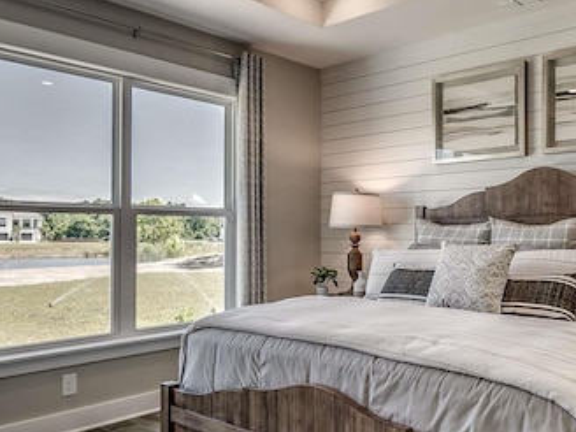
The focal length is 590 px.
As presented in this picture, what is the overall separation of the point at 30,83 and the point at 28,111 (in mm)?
169

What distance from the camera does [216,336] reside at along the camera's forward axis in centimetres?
262

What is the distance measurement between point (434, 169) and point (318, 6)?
4.63ft

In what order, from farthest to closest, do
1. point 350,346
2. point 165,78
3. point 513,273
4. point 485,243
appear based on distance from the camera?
point 165,78 > point 485,243 > point 513,273 > point 350,346

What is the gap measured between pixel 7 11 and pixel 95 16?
1.61 feet

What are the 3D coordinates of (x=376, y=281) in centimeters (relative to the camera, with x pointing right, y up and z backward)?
(53, -39, -347)

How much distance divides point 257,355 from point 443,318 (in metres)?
0.78

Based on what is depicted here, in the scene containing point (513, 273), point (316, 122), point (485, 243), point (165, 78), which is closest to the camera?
point (513, 273)

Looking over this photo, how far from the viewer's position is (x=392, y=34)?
13.8ft

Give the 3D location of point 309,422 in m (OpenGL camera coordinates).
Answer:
(0.08, -0.73, -2.12)

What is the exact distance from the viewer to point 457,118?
4.13 meters

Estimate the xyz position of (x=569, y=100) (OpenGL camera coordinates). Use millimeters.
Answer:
(1763, 721, -3530)

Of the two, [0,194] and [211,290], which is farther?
[211,290]

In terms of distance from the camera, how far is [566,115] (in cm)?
355

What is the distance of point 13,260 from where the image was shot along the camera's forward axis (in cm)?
370

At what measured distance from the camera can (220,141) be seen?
476 centimetres

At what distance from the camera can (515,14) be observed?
3.69 meters

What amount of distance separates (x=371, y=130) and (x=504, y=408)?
336 centimetres

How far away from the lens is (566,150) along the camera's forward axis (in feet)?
11.6

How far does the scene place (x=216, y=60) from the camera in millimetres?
4458

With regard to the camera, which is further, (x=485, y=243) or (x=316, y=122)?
(x=316, y=122)

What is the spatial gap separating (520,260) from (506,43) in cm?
172

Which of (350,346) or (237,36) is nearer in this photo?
(350,346)
